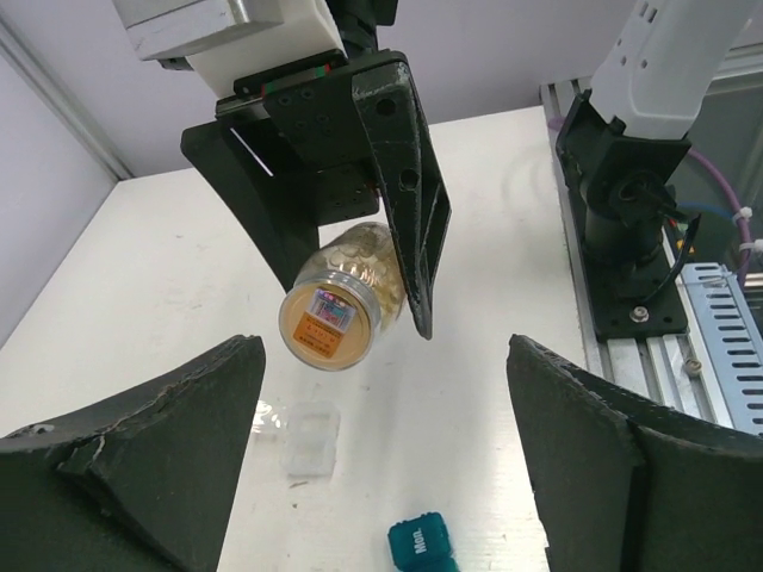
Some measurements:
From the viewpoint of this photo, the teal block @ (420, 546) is 0.308 metres away.
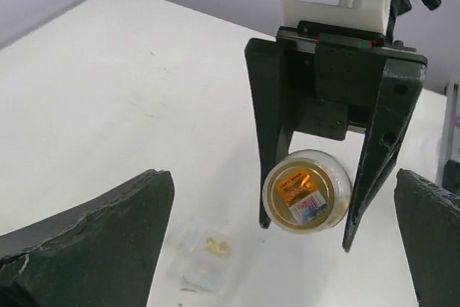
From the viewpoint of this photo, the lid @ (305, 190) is 0.204 metres away.
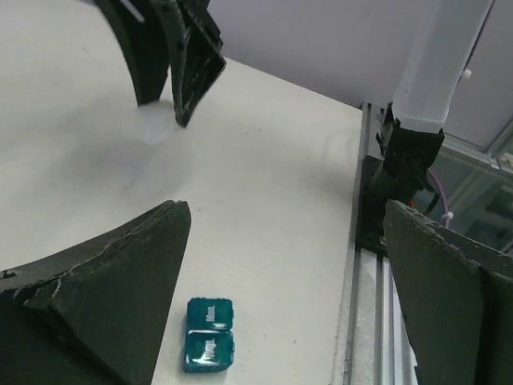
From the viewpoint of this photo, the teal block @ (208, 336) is 0.300 metres away.
